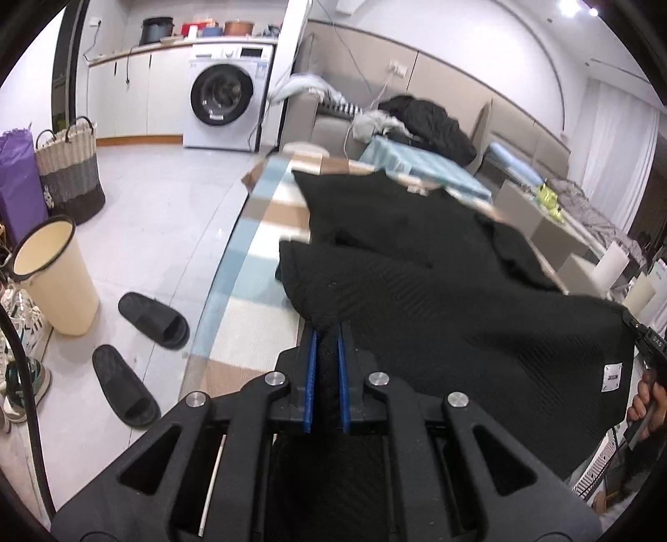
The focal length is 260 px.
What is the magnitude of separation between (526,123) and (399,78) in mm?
1882

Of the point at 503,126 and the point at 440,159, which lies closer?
the point at 440,159

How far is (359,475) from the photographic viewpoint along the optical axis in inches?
4.22

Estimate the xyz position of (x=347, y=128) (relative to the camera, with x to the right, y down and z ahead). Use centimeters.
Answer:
(13.9, -93.2, 158.0)

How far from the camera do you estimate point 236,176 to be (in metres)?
1.54

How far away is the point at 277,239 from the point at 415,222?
23.7 centimetres

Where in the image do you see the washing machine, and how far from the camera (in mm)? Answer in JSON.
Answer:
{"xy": [227, 96], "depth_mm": 1472}

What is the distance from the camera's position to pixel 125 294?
70.0 cm

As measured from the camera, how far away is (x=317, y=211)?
0.38 m

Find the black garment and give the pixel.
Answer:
(417,267)

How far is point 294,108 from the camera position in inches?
57.09

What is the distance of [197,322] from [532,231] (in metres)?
1.33

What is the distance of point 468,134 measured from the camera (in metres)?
2.38

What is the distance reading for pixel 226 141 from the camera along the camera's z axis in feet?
5.67

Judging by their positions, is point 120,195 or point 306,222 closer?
point 306,222

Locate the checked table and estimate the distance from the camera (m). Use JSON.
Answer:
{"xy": [267, 217], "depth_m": 0.360}

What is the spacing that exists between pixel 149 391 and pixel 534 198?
172.1cm

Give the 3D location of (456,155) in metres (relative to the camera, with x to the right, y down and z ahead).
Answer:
(0.998, -0.847, 1.683)

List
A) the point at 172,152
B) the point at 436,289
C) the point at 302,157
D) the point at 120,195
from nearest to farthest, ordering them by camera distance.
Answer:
the point at 436,289 → the point at 302,157 → the point at 120,195 → the point at 172,152

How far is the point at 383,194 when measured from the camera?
47.1 centimetres
